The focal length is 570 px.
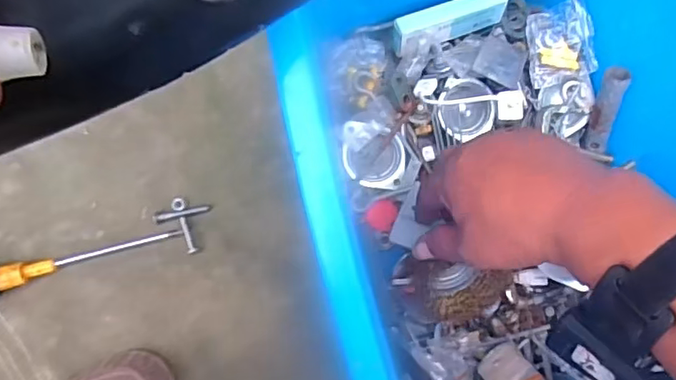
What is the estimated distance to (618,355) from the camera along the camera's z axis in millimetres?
274

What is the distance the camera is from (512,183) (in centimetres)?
29.7

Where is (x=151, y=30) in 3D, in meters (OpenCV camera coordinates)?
(-0.059, -0.051, 0.191)

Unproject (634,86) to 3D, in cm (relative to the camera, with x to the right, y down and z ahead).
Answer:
(22.4, -7.8, 40.6)

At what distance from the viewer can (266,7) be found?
0.215 metres

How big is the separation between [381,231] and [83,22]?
31.3cm

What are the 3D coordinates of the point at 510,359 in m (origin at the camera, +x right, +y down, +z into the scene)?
(0.140, 0.137, 0.440)

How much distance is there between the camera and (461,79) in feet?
1.484

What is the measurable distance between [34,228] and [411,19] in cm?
33.9

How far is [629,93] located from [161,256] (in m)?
0.390

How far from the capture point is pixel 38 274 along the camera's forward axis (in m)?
0.462

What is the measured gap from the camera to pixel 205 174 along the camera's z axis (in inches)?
18.82

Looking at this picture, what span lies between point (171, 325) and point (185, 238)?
73 mm

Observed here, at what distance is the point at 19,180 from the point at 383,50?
1.005 feet

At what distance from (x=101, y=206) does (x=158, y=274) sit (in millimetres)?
71

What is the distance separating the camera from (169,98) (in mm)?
480

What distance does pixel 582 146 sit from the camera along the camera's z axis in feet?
1.499

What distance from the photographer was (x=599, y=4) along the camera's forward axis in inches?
16.34
